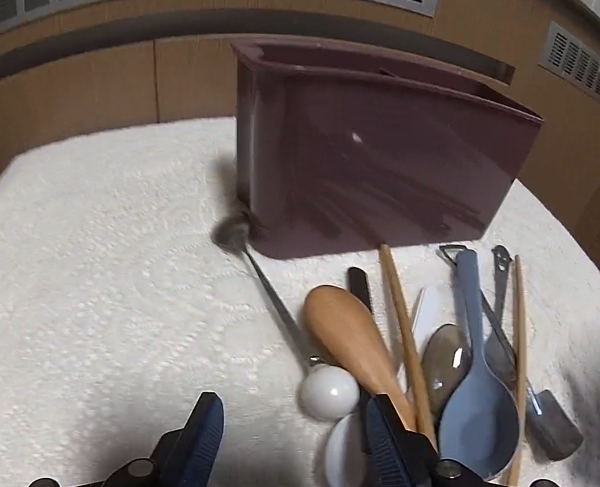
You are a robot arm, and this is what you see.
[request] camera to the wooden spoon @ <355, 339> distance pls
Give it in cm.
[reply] 13.8 centimeters.
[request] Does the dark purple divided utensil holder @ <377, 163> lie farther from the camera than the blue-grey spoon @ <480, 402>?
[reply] Yes.
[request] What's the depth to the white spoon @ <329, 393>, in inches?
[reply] 4.8 inches.
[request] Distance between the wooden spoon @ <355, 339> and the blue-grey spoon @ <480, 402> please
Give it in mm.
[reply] 64 millimeters.
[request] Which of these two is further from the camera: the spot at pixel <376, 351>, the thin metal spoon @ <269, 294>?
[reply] The thin metal spoon @ <269, 294>.
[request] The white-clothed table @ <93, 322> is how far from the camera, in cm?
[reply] 14.6 centimeters.
